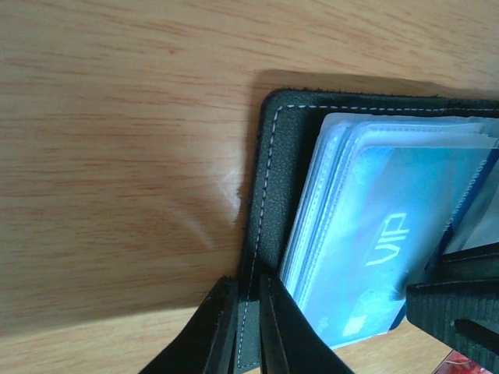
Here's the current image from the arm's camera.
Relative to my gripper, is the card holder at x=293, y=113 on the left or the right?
right
